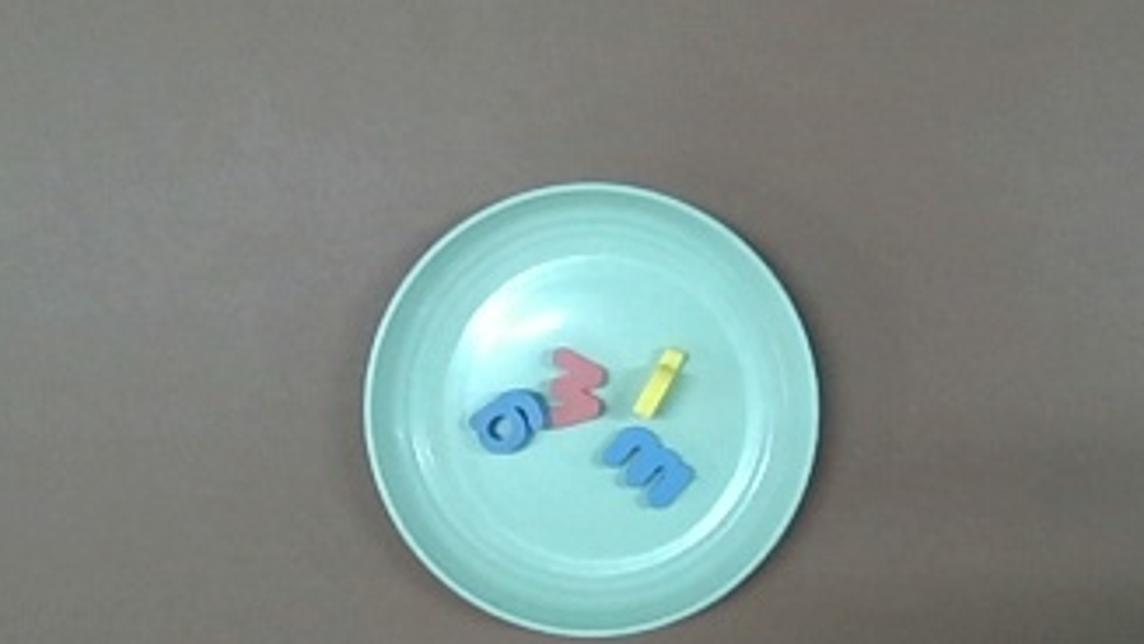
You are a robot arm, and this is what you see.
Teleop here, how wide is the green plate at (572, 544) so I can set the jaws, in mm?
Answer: 199
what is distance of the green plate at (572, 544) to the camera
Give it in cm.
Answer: 62
